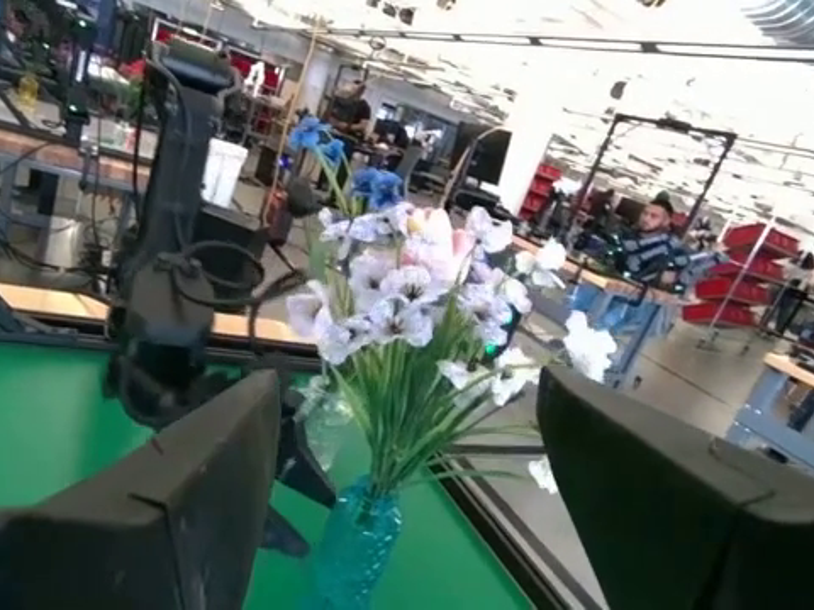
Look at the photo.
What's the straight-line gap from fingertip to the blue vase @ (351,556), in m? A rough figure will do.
0.36 m
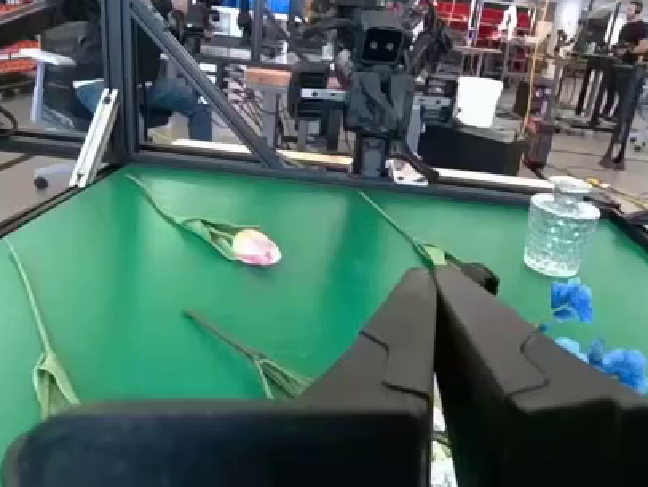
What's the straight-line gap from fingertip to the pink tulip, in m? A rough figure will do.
0.41 m
